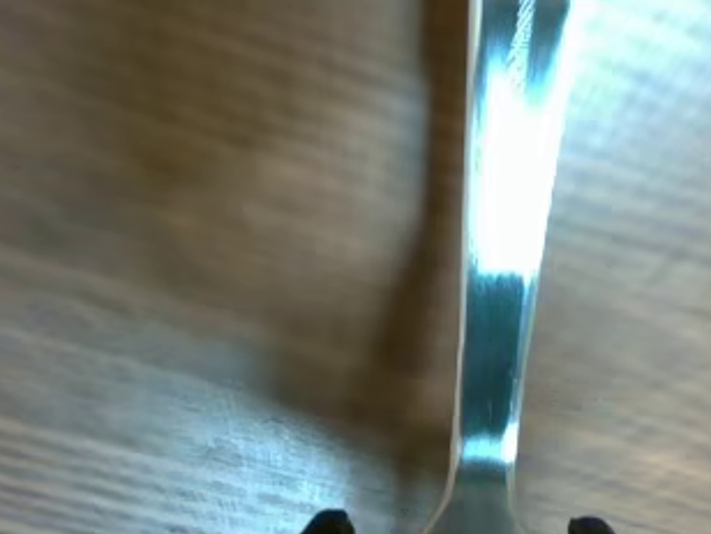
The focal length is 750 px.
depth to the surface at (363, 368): 4.0 inches
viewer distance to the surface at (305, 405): 4.1 inches
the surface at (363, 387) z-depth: 4.1 inches
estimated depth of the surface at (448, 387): 4.0 inches
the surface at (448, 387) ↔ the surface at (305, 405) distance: 0.8 inches
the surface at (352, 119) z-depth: 3.6 inches
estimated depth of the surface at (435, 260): 3.8 inches
